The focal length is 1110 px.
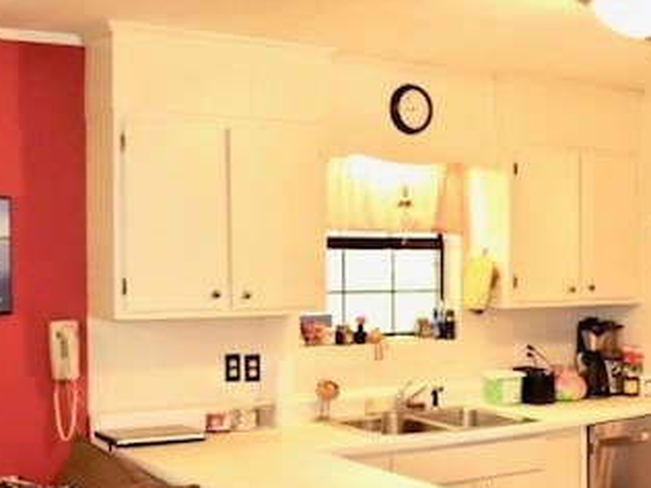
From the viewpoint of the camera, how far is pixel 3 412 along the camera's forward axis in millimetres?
4263

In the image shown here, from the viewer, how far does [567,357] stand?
565 centimetres

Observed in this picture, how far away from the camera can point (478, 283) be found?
16.9 ft

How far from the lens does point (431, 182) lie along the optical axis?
5.14m

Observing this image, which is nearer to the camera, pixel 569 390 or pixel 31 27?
pixel 31 27

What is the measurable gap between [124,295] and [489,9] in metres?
1.68

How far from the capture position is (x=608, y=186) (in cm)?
547

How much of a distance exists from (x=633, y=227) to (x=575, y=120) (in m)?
0.67

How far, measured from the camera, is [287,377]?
4671mm

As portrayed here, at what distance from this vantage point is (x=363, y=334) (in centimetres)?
501

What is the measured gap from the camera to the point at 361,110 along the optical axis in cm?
492

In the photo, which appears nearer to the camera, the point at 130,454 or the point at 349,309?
the point at 130,454

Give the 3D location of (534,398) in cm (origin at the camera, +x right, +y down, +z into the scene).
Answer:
(100, 74, 525)

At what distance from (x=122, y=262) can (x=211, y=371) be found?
0.70 metres

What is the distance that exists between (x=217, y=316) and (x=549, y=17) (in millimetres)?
1680

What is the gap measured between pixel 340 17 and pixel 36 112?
1239 mm

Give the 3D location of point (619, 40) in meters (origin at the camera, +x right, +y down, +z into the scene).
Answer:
(1.17, -0.81, 4.38)

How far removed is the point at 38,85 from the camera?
4371 millimetres

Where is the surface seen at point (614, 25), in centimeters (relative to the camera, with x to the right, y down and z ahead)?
(93, -70, 354)

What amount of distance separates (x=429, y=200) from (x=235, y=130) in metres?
1.15

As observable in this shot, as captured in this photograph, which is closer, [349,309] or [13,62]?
[13,62]
